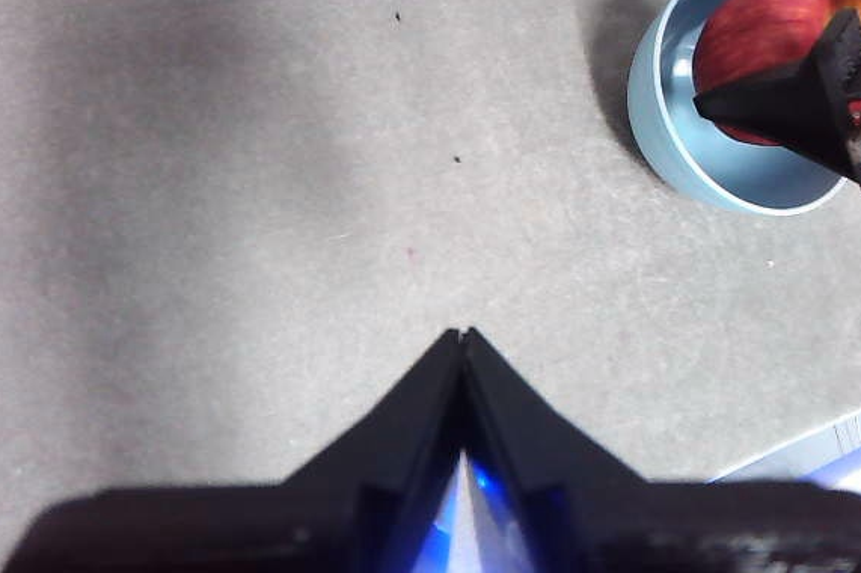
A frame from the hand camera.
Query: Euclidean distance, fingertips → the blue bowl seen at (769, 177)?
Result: 0.271 m
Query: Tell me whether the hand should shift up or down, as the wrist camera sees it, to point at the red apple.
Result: Up
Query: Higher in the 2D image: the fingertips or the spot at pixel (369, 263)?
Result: The spot at pixel (369, 263)
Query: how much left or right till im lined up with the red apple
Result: 0.125 m right
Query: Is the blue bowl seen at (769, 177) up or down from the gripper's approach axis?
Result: Down
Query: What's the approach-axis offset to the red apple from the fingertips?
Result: 0.186 m
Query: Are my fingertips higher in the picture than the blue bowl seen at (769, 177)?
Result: No
